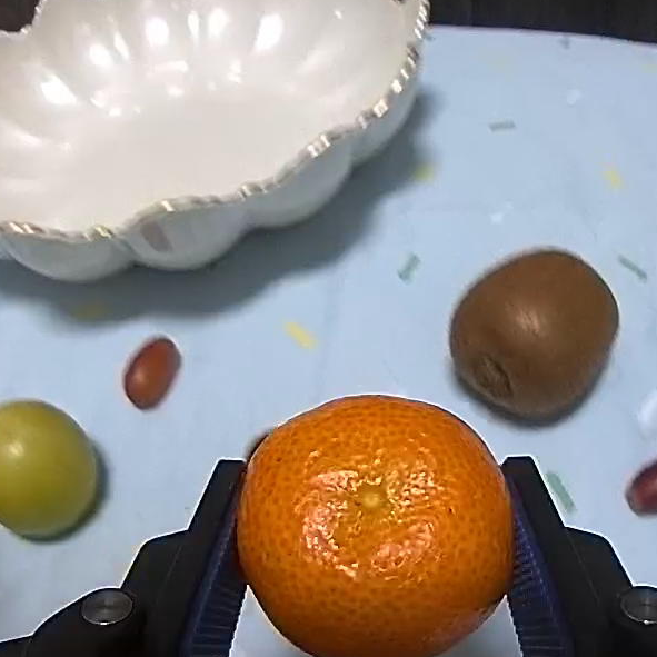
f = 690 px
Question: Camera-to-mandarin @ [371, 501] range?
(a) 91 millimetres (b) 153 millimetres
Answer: (a) 91 millimetres

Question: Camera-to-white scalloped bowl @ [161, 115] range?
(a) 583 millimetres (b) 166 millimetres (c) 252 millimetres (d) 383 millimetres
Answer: (d) 383 millimetres

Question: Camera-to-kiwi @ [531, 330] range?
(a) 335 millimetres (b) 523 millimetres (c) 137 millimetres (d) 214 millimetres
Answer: (d) 214 millimetres

